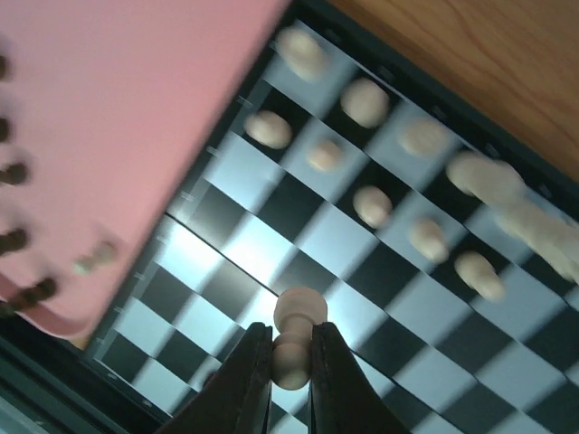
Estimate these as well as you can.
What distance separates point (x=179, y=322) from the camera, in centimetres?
22.9 centimetres
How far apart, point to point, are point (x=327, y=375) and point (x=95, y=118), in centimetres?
22.2 centimetres
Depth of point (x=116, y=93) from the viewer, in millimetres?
214 millimetres
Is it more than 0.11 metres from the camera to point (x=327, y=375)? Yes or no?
no
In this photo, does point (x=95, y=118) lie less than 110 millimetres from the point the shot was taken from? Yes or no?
no
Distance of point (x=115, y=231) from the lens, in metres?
0.236 metres
